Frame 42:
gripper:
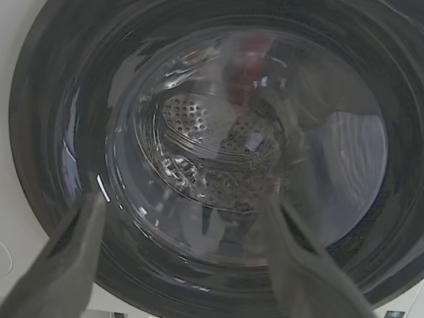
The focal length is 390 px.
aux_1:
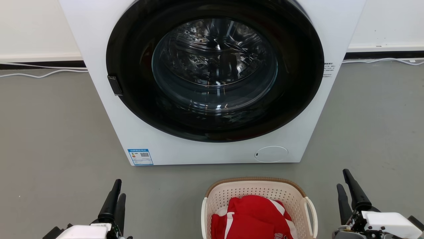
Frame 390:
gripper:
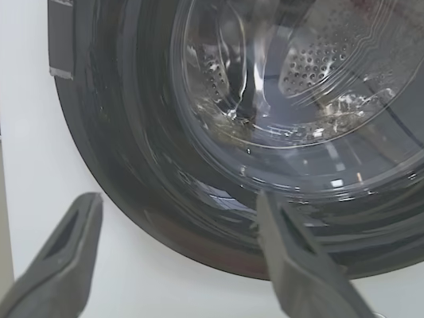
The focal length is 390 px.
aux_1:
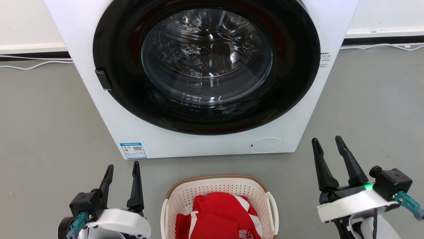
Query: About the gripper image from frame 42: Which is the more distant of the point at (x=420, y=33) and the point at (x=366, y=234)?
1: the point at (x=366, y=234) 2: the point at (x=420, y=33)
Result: 1: the point at (x=366, y=234)
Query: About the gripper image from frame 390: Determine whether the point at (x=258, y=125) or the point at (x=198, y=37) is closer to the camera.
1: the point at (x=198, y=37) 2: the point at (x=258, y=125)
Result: 1: the point at (x=198, y=37)
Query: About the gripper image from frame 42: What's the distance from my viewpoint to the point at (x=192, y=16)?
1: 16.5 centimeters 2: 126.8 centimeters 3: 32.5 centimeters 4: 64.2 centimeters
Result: 3: 32.5 centimeters
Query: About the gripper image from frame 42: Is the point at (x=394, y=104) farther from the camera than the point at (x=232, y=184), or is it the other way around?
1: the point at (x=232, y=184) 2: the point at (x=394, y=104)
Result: 1: the point at (x=232, y=184)
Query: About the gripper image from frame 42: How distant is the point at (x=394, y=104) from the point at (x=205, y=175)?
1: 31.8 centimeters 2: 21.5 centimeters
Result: 2: 21.5 centimeters
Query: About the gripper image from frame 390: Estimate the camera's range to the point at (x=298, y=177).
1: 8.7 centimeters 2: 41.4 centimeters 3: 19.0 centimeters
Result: 2: 41.4 centimeters
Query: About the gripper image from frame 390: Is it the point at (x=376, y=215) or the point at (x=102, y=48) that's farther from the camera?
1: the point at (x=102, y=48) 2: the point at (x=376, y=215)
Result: 2: the point at (x=376, y=215)
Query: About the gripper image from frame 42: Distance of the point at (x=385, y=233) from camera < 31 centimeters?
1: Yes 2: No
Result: 2: No
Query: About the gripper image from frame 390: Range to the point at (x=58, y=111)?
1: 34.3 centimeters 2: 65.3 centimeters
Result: 1: 34.3 centimeters
